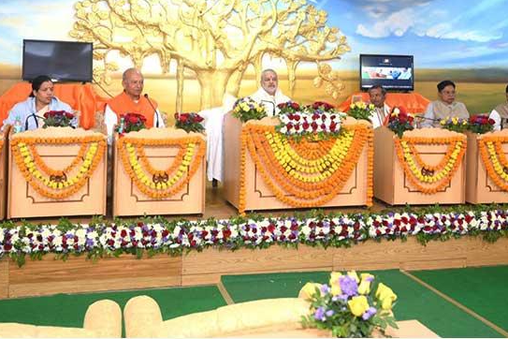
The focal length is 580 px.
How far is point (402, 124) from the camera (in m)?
5.562
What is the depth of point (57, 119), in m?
4.973
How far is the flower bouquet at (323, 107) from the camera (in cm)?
544.5
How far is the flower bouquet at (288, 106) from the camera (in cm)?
530.9
